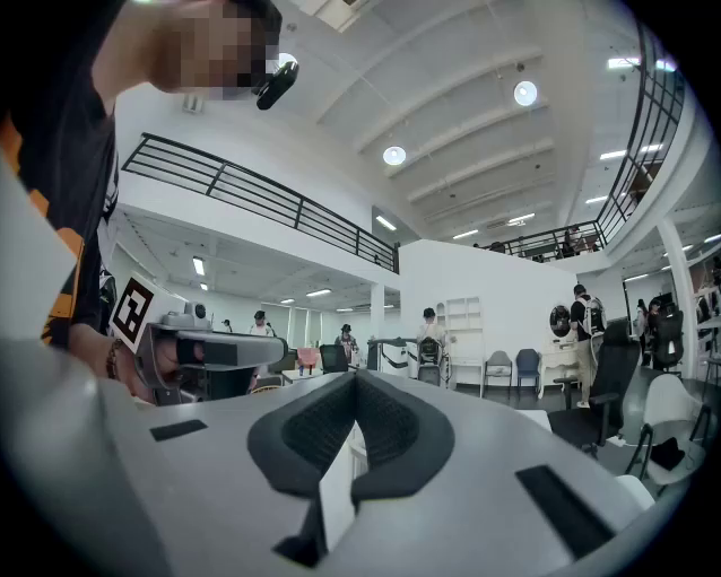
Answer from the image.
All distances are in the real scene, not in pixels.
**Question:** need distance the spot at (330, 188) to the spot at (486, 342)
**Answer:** 461 cm

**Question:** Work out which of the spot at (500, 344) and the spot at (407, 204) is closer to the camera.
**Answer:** The spot at (500, 344)

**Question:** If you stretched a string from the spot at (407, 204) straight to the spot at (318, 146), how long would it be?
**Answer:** 344 cm

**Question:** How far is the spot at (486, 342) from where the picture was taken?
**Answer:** 268 cm

